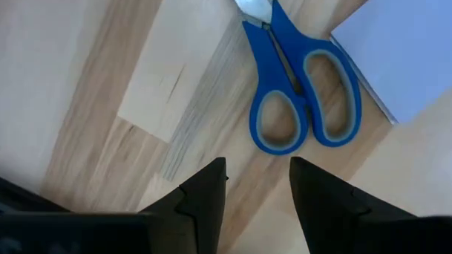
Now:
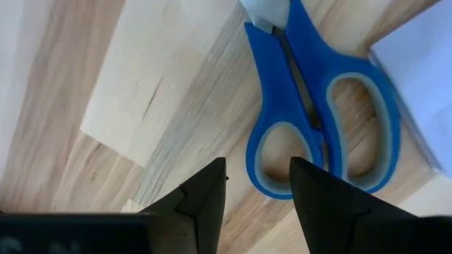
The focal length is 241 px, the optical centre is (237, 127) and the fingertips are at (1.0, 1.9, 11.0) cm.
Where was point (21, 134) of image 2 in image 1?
[67, 125]
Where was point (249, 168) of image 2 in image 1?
[252, 132]
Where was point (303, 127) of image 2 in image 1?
[291, 94]
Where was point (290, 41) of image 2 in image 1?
[274, 32]
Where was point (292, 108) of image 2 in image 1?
[281, 80]
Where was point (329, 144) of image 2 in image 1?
[310, 105]
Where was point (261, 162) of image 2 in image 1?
[261, 126]
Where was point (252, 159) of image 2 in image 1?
[254, 124]
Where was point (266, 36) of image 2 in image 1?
[258, 29]
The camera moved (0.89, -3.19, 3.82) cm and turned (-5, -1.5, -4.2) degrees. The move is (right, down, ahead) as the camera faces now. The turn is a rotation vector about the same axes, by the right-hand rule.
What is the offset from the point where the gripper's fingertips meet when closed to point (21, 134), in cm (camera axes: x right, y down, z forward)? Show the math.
In image 1: (67, 125)
Lens distortion: small
Corrected for the turn = (67, 125) rotated by (5, 1.5, 4.2) degrees = (77, 92)
Shift in x = 77 − 21 = 56 px
Pixels from centre = 77 − 237 = -160 px
Depth = (focal length × move right − pixels from centre × move ahead) / shift = (241 × 0.89 − (-160) × 3.82) / 56 = (214.49 − (-611.2)) / 56 = 825.69 / 56 = 14.7 cm
Right of the camera ≈ -13.4 cm
Down from the camera ≈ 0.4 cm
Offset = (right, down, depth) − fingertips = (-13.4, 0.4, 14.7) − (1.0, 1.9, 11.0) = (-14.4, -1.5, 3.7) cm
Between the fingers? no
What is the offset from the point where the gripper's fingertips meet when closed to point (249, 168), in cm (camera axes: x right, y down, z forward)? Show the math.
In image 1: (252, 132)
Lens distortion: small
Corrected for the turn = (252, 132) rotated by (5, 1.5, 4.2) degrees = (259, 112)
Shift in y = 112 − 168 = -56 px
Pixels from centre = 112 − 127 = -15 px
Depth = (focal length × move down − pixels from centre × move ahead) / shift = (241 × (-3.19) − (-15) × 3.82) / (-56) = (-768.79 − (-57.3)) / (-56) = -711.49 / (-56) = 12.7 cm
Right of the camera = (x − centre x) × depth / focal length = (249 − 237) × 12.7 / 241 = 0.6 cm
Down from the camera = (y − centre y) × depth / focal length = (168 − 127) × 12.7 / 241 = 2.2 cm
Offset = (right, down, depth) − fingertips = (0.6, 2.2, 12.7) − (1.0, 1.9, 11.0) = (-0.4, 0.3, 1.7) cm
Between the fingers? no
